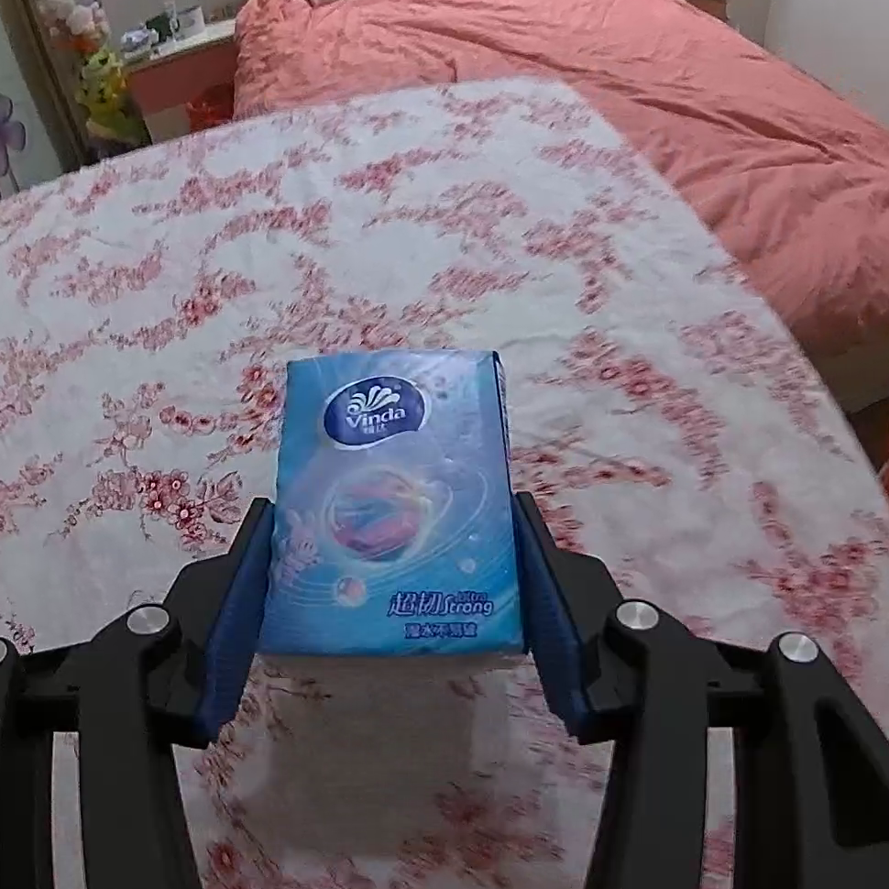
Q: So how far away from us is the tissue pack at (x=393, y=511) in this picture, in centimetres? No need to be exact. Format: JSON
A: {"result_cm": 10}
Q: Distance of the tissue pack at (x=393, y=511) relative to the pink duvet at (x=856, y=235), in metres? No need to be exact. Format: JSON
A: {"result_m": 0.83}
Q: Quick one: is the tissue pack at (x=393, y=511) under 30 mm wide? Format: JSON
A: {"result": false}
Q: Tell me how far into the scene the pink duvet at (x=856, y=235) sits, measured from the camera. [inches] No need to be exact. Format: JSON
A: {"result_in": 23}
